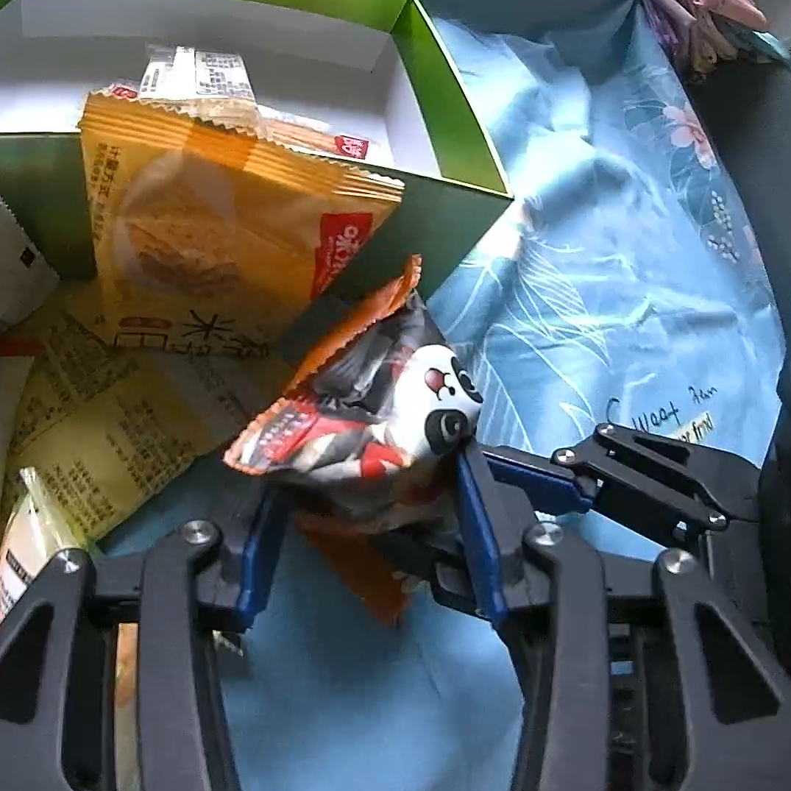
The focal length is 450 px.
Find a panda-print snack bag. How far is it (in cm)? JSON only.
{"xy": [366, 425], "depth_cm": 9.5}
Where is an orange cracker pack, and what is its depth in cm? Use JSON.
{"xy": [219, 229], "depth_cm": 10.2}
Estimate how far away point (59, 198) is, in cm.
11.0
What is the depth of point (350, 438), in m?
0.091
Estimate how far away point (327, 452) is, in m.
0.088
